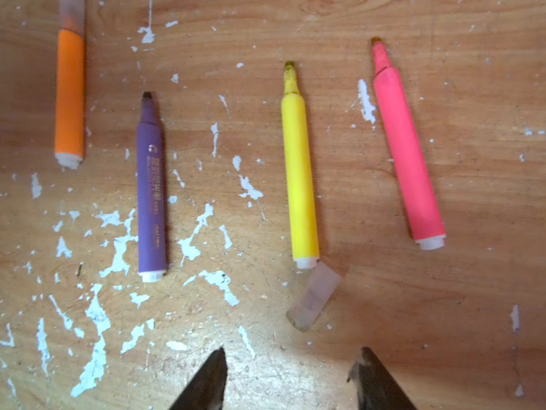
Discarding the one that sits lower in the picture, which of the yellow pen at (301, 199) or the orange pen at (72, 45) is kept?

The orange pen

Sweeping your eyes across from the right edge, would the purple marker pen at (151, 202) be seen after or before the midpoint?

After

Which way would a fan aimed from the purple marker pen at (151, 202) at the yellow pen at (301, 199) push the air, right or left as seen by the camera?

Right

If the box drawn around the yellow pen at (301, 199) is expanded until it covers the orange pen at (72, 45) too, which vertical edge of the box stays where it was, the right or left one?

Right

To centre the orange pen at (72, 45) in a zoomed-in view, which direction should the view window pan, left or right?

Left

